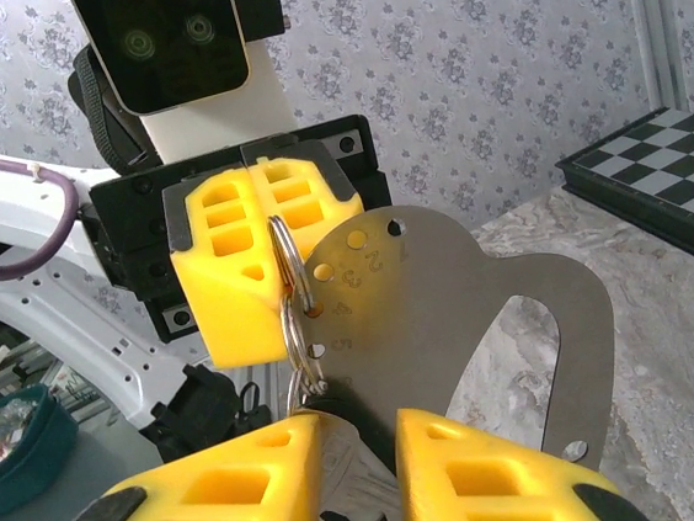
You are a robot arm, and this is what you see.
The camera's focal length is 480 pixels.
(1) Tell me how far into the scene the surface at (165, 191) sits, measured from the camera. Reply in plain English.
Solution: Around 14.4 centimeters.
(2) how far the surface at (625, 107) from the surface at (686, 461)
Reply in plain English.
Solution: approx 60.4 centimeters
(3) Say the depth of the surface at (163, 376). Reply in plain English.
Solution: 45.6 centimeters.
(4) Depth estimate for the surface at (299, 165), please. Reply in plain English.
Solution: Approximately 14.4 centimeters.
(5) How far does the surface at (647, 88) sit from the surface at (299, 165)? Reply in plain English.
Solution: ~82.0 centimeters
(6) 30 centimeters: is the surface at (484, 189) farther than that from the camera?
Solution: yes
